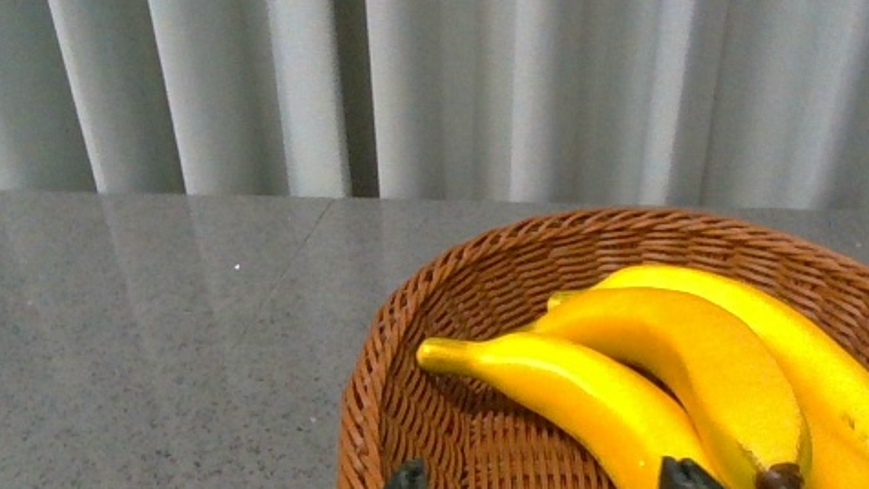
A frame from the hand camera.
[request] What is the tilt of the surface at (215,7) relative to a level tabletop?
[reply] 87°
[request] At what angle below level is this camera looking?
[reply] 24°
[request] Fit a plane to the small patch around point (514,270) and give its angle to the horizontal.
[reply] 76°
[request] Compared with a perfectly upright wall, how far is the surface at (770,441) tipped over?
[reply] 79°
